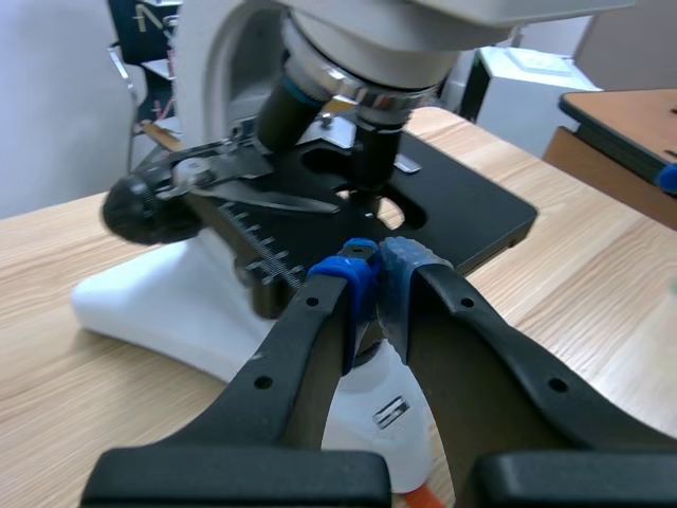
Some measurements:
Operator: Which object has the greater depth, the point at (618, 416) or the point at (541, 133)?
Robot: The point at (541, 133).
Operator: Which object has the greater depth, the point at (485, 60) or the point at (643, 178)?
Robot: The point at (485, 60).
Operator: Which object has the greater depth, the point at (408, 174) or the point at (556, 185)?
Robot: The point at (556, 185).
Operator: What is the distance between the camera and the point at (254, 40)?
Robot: 21.8 cm.
Operator: How distant is the point at (254, 40) from the point at (643, 178)?
Robot: 81.6 cm.
Operator: Find the distance between the point at (556, 185) and the point at (408, 174).
Robot: 48.8 cm.
